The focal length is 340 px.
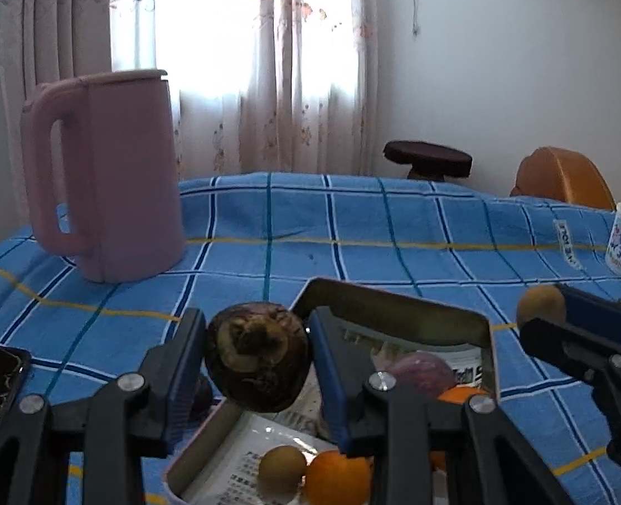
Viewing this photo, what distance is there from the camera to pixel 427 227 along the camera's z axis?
1.422 feet

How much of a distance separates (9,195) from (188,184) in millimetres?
647

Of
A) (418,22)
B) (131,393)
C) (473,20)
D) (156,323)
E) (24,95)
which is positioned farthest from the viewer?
(418,22)

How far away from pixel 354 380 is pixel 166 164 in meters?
0.311

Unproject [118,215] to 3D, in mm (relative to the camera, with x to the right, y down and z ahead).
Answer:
(-184, -34, 289)

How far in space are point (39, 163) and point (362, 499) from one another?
1.045 ft

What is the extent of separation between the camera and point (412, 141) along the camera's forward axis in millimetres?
2265

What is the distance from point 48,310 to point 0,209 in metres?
0.697

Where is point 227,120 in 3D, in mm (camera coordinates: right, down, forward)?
(-310, -510, 1214)

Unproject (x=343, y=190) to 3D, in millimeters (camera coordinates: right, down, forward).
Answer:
(44, -81, 446)

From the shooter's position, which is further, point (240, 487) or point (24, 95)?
point (24, 95)

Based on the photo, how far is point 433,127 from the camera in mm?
2349

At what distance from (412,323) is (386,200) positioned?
0.222 metres

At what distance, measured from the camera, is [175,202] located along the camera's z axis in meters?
0.350

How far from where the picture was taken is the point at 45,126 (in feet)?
0.644

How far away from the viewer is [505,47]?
5.985 feet

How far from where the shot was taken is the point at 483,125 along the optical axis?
216.5 cm

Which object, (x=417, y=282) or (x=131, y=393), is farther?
(x=417, y=282)

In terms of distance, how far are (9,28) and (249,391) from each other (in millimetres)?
891

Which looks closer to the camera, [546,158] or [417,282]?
[417,282]

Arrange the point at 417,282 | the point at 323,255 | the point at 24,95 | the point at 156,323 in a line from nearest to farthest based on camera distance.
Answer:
the point at 156,323, the point at 417,282, the point at 323,255, the point at 24,95

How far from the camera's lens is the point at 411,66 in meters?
2.239

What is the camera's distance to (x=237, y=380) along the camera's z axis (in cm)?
10.2
